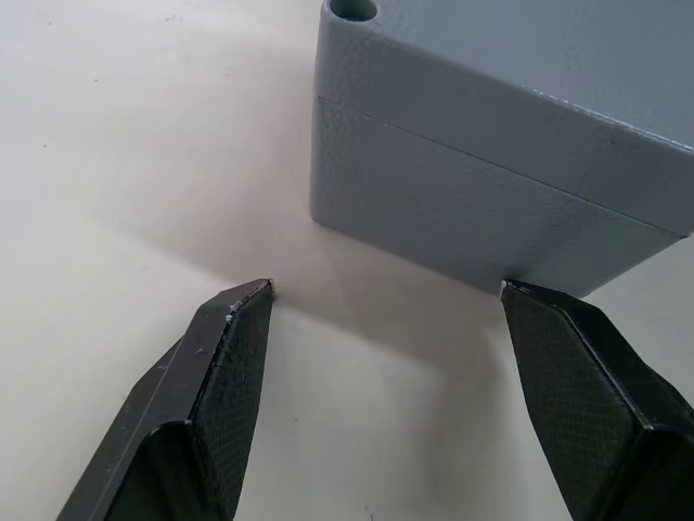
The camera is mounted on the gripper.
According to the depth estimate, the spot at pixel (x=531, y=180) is 0.072 m from the camera.
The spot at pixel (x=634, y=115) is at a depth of 0.060 m.
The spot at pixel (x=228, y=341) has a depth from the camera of 0.068 m.
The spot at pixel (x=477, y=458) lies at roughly 0.089 m from the camera.
